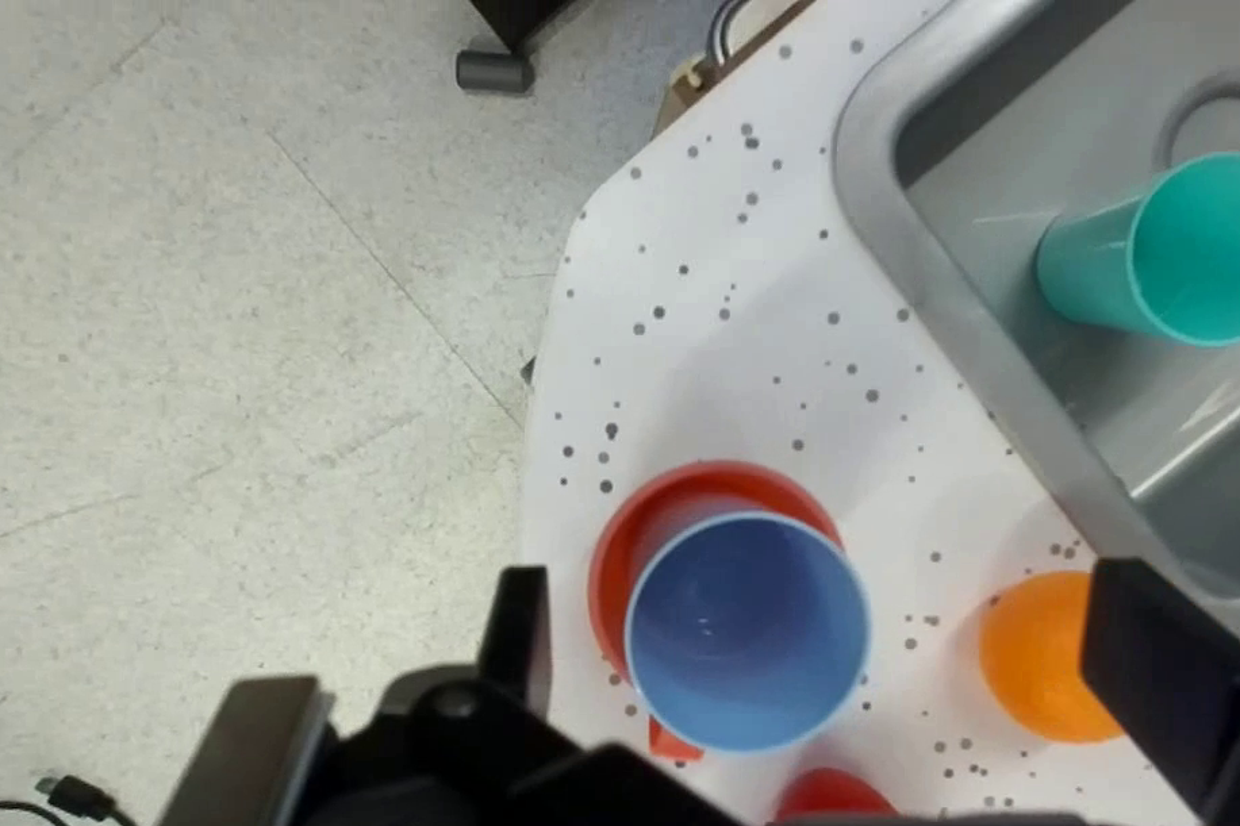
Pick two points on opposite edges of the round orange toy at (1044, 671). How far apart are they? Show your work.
True span ~ 4.0 cm
Edges: (1026, 579), (1059, 741)
Span in the image = sqrt((1059 - 1026)**2 + (741 - 579)**2) = 165 px
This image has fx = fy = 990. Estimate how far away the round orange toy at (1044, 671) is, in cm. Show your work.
Depth = focal length * true span / span in the image = 990 * 4.0 / 165 = 24.0 cm
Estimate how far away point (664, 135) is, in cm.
24.8
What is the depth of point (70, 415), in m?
0.783
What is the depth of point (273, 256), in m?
0.773
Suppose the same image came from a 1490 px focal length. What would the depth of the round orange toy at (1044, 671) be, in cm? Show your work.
Depth = focal length * true span / span in the image = 1490 * 4.0 / 165 = 36.1 cm
